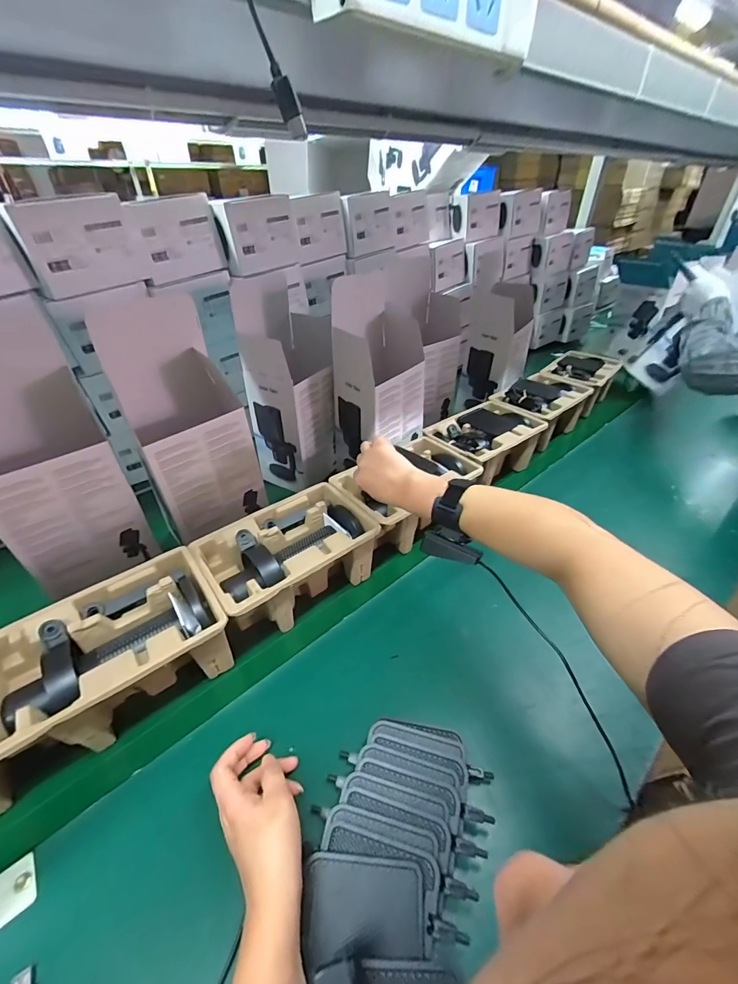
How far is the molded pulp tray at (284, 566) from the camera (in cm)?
56.4
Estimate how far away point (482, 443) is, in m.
0.751
